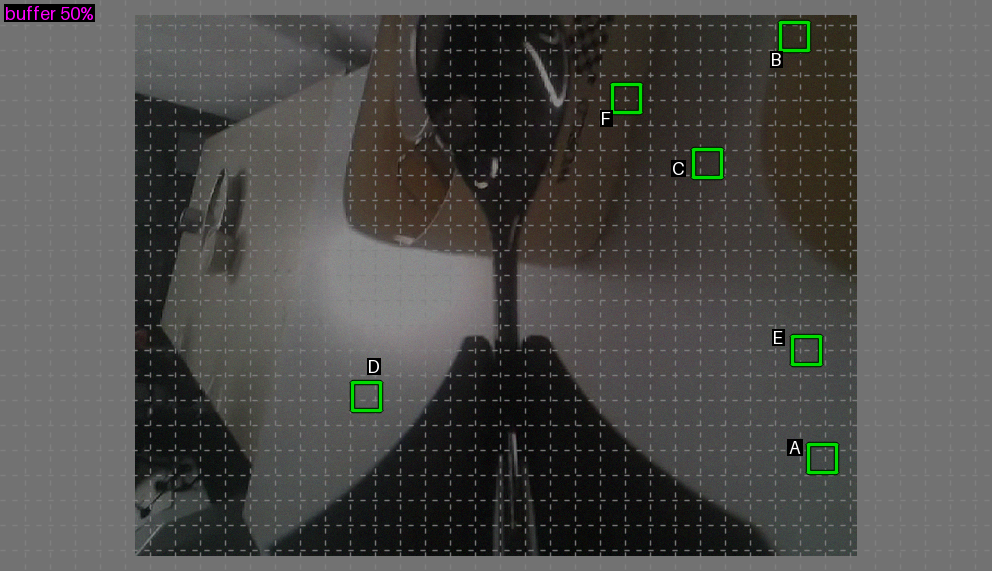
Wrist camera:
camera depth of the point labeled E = 11 inches
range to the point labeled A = 11 inches
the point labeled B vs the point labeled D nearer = the point labeled B
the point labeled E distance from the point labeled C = 5 inches
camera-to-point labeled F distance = 15 inches
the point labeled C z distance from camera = 14 inches
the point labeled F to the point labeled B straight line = 7 inches
